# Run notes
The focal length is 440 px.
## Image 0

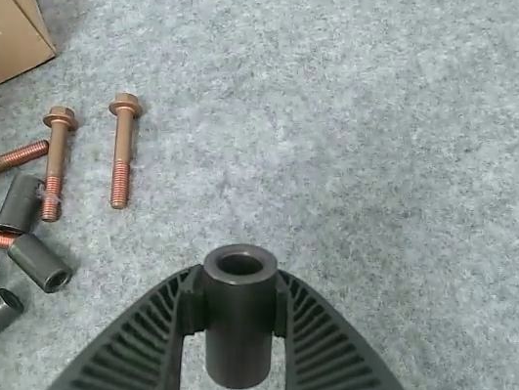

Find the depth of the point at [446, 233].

9.5 inches.

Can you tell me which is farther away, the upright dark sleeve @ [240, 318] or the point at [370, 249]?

The point at [370, 249].

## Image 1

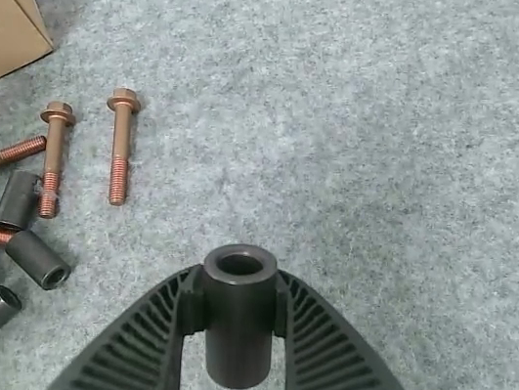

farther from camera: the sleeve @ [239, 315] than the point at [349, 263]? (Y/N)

N.

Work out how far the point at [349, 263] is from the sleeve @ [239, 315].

5.1 inches.

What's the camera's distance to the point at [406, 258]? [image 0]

9.3 inches.

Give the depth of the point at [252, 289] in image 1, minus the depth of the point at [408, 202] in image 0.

-5.3 inches.

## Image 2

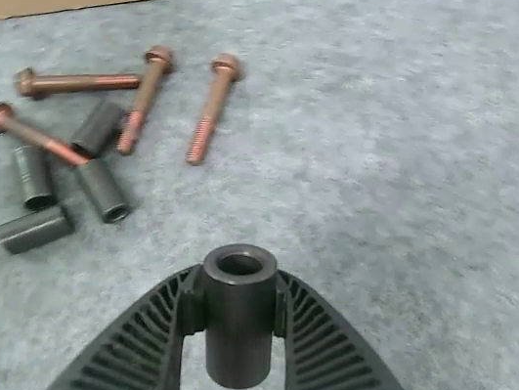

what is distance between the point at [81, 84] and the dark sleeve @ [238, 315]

8.6 inches.

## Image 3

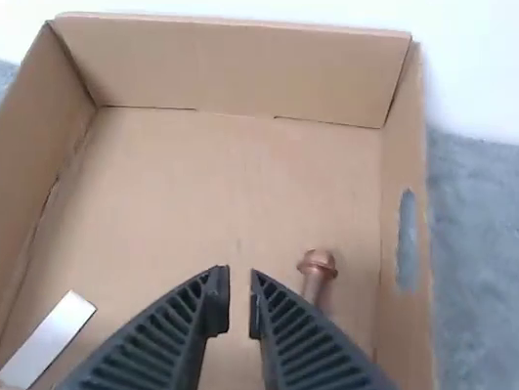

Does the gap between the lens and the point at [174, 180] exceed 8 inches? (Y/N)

Y.

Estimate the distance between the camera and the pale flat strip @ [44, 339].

8.4 inches.

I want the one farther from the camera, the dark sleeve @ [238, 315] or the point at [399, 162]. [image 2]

The point at [399, 162].

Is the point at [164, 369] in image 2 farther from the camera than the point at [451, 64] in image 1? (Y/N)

N.

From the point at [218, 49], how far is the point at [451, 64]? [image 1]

6.1 inches.

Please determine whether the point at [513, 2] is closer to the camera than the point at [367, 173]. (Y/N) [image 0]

N.

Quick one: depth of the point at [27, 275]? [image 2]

9.5 inches.

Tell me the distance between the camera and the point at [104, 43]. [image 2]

12.1 inches.

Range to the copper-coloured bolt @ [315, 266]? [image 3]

8.6 inches.

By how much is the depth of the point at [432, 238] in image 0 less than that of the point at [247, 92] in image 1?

2.0 inches.

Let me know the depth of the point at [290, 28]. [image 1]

12.2 inches.

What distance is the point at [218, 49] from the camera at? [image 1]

12.1 inches.

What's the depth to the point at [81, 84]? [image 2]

11.1 inches.

